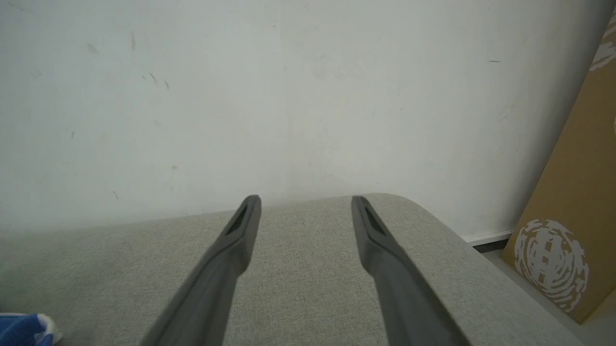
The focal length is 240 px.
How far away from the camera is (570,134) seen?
0.56 m

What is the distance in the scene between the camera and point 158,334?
5.3 centimetres

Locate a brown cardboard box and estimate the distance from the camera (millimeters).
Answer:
[572,192], 560 millimeters

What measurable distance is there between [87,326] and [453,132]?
2.273 ft

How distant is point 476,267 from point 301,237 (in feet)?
0.71

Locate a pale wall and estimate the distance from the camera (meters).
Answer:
(288,95), 0.445 meters

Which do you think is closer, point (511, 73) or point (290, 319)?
point (290, 319)

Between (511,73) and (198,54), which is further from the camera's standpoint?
(511,73)

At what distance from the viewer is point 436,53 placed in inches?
18.16

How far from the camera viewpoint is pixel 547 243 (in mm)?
618

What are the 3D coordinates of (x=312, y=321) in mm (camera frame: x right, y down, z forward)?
(4, 135, 214)

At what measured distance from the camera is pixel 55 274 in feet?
0.85

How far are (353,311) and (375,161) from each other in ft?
1.26

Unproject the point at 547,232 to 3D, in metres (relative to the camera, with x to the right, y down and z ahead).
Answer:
(0.656, 0.161, 0.617)

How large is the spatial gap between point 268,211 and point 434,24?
462mm

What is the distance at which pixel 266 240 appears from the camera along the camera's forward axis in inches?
12.45

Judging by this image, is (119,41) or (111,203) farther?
(111,203)

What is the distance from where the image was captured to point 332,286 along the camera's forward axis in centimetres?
24.9

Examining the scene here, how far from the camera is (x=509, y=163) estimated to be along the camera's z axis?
64.3 centimetres
